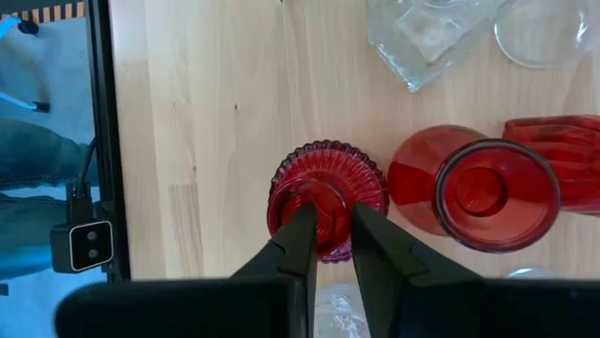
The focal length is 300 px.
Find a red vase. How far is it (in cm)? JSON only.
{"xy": [473, 184], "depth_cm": 12.2}
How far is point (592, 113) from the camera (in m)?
0.193
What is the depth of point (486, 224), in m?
0.117
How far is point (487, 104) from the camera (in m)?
0.204
